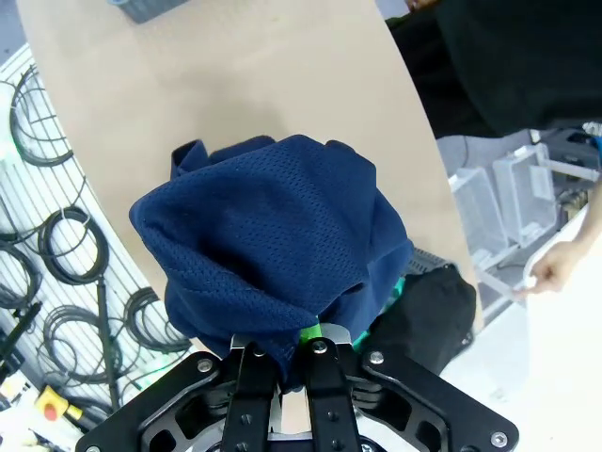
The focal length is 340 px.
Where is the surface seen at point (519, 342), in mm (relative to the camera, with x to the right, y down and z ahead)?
(1290, 632, 1665)

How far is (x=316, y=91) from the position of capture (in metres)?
0.54

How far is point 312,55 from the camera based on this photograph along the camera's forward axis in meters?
0.52

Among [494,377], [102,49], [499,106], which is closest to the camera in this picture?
[102,49]

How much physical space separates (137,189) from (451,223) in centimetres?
60.4

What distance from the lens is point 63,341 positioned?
0.69 m

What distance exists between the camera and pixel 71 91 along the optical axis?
45.0 centimetres

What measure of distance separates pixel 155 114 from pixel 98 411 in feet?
2.66

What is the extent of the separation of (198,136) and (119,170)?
0.14m

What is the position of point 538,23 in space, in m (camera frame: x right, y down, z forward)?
(0.383, -0.342, 0.376)

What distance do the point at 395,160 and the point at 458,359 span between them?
1.69 m

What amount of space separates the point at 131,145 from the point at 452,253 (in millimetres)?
661

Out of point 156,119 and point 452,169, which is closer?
point 156,119

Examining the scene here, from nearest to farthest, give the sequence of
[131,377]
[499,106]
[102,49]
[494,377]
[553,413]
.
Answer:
[102,49], [499,106], [131,377], [553,413], [494,377]

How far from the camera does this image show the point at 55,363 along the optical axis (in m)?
0.69

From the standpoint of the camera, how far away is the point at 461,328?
0.49 metres

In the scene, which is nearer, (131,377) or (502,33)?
(502,33)

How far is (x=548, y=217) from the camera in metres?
1.78

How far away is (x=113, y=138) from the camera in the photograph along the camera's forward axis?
1.612 ft

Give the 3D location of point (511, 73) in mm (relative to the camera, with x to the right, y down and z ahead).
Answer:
(375, -287, 482)

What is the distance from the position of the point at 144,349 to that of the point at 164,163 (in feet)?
1.57

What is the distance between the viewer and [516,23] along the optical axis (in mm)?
412
